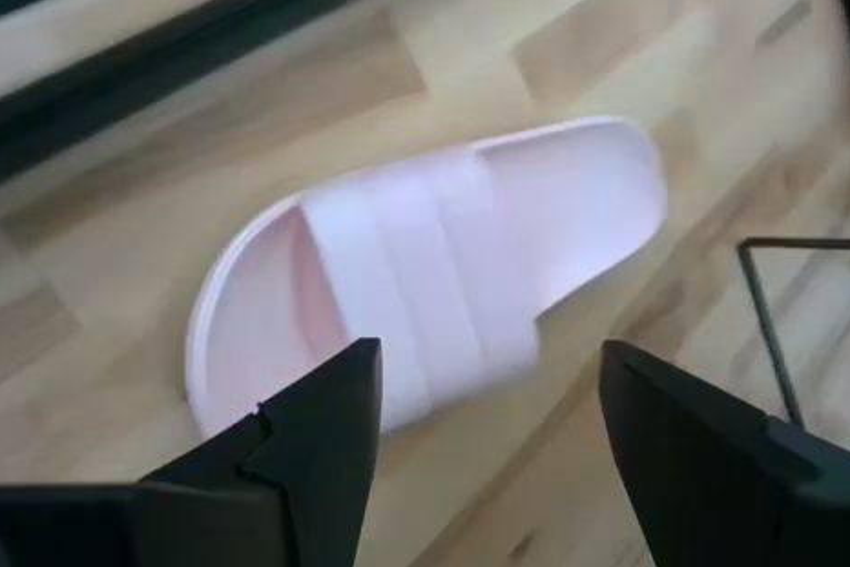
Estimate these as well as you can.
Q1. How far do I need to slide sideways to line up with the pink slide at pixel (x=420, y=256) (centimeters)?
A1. 1.8 centimeters left.

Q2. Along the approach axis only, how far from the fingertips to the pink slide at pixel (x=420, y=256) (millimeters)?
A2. 112 millimeters.

